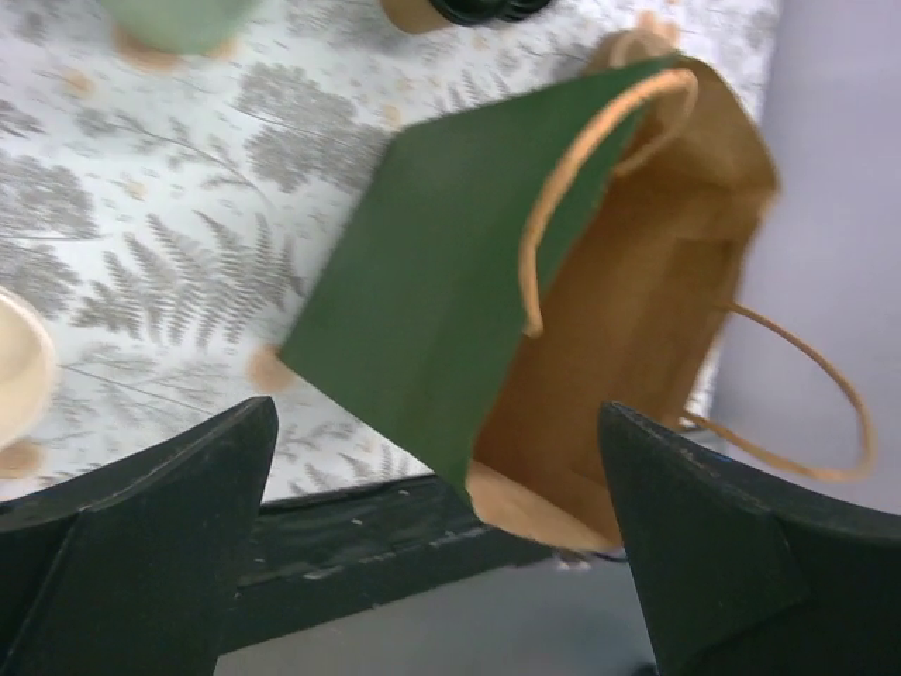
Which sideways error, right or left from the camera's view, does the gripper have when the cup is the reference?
right
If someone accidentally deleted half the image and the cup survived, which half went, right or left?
right
